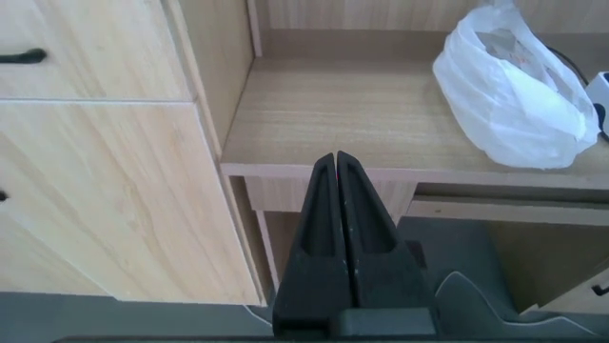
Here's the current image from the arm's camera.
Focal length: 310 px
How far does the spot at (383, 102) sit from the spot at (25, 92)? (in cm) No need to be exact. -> ~52 cm
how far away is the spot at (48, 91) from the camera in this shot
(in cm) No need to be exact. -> ~37 cm
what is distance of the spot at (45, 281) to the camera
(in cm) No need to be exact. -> ~83 cm
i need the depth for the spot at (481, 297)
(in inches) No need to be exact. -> ~40 in
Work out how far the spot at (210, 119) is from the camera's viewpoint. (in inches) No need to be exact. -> ~17 in
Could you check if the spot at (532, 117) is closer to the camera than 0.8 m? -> Yes
